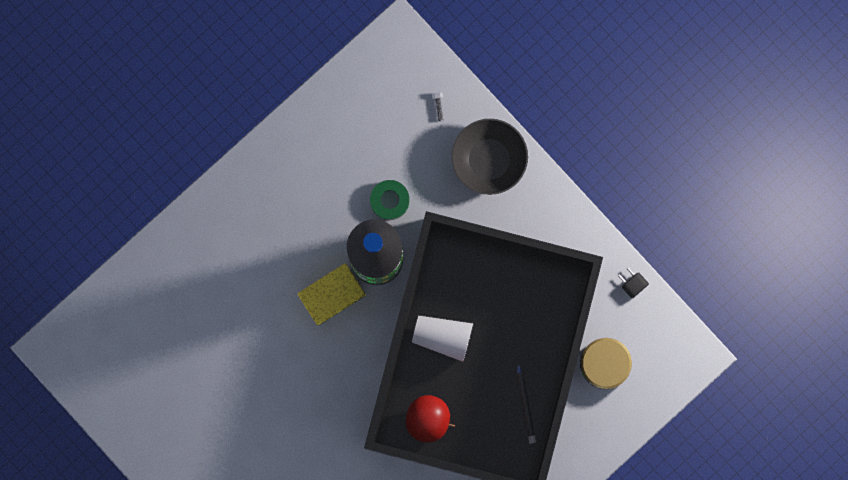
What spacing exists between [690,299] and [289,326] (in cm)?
112.1

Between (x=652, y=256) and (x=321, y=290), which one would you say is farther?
(x=652, y=256)

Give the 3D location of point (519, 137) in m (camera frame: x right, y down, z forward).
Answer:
(0.159, -0.171, 4.890)

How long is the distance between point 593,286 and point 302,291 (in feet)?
1.598

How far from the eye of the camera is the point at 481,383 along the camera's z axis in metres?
4.888

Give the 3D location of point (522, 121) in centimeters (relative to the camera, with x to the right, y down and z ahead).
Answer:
(19.4, -23.3, 577.2)

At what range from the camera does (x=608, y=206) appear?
5.756m

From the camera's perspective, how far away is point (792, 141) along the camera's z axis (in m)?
5.766

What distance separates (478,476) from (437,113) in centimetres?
62.3

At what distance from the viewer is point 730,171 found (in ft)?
18.900

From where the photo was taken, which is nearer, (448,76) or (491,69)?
(448,76)

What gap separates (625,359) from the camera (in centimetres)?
485.9

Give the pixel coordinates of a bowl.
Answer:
(489, 156)

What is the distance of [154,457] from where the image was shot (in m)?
4.883

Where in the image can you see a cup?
[443,336]

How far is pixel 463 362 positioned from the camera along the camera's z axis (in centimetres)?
489.2

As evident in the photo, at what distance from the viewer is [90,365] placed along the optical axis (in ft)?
16.067

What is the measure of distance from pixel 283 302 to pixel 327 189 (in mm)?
204
